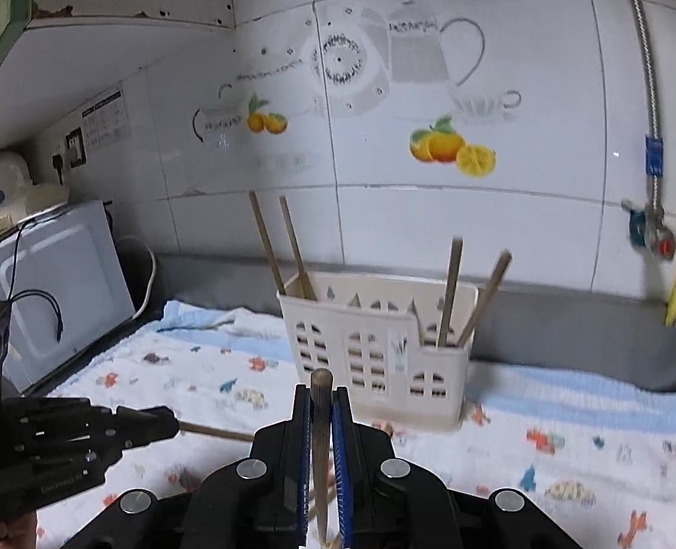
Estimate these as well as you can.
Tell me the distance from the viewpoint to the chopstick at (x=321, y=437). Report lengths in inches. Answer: 4.6 in or so.
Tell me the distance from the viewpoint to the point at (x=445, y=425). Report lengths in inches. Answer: 14.0 in or so.
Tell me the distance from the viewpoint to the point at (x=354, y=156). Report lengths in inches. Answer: 17.6 in or so.
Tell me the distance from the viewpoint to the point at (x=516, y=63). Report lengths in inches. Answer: 12.7 in or so.
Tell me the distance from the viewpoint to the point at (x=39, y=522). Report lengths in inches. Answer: 9.2 in or so.
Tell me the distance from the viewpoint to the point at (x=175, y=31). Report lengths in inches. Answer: 14.6 in or so.
